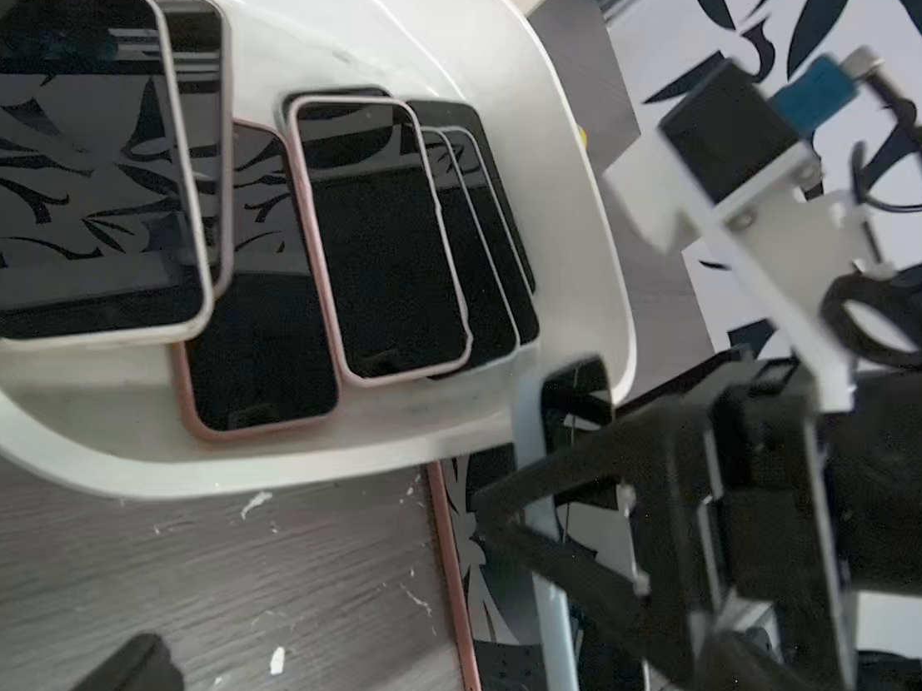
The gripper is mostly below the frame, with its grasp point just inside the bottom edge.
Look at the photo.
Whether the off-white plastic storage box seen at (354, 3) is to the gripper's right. No
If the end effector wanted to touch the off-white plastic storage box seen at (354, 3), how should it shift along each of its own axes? Left by 1.8 inches / up by 4.5 inches / forward by 13.8 inches
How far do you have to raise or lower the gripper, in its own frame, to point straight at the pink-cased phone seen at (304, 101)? Up by 2.6 inches
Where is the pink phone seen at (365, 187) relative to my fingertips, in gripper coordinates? Left by 1.3 inches / up by 1.0 inches / forward by 9.7 inches
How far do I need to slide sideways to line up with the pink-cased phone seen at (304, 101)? Left by 2.5 inches
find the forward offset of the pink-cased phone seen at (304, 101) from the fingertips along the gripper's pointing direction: 10.2 inches
